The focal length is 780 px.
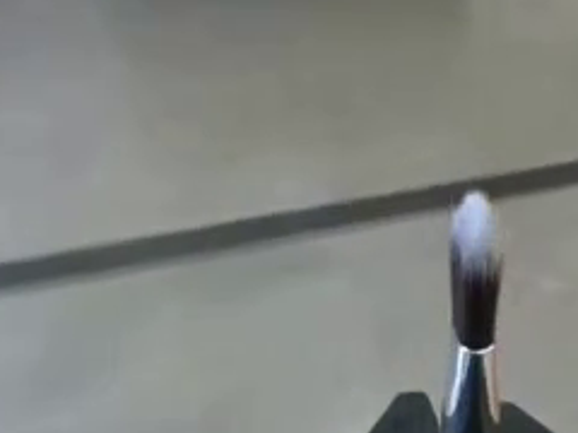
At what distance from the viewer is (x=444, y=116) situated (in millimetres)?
1733

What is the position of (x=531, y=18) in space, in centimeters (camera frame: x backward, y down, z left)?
(-199.3, -50.9, -62.3)

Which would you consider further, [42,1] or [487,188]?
[42,1]

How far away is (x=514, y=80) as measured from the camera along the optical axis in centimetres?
180.0

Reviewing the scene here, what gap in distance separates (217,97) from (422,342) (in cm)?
86.3

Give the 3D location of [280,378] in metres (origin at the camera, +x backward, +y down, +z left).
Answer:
(-1.281, 0.268, 0.012)

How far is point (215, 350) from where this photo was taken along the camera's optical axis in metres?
1.344

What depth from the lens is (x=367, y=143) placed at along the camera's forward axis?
5.583 ft

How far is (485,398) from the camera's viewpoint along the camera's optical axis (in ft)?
0.295

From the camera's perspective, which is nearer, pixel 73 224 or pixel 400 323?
pixel 400 323

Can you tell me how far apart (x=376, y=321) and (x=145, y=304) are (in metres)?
0.420

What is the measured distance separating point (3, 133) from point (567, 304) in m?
1.311

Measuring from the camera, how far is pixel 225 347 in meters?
1.345

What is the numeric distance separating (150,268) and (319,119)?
529 mm

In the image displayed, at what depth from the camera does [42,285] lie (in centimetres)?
151.4

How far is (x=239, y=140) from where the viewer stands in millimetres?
1764

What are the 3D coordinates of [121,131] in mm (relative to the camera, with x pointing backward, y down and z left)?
(-1840, -186, 365)

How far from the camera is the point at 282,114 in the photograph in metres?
1.813

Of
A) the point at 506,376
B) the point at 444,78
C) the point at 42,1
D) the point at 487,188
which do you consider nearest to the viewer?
the point at 506,376

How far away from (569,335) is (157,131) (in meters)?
1.022

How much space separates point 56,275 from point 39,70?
2.420ft

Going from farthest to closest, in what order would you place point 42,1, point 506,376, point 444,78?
point 42,1 > point 444,78 > point 506,376
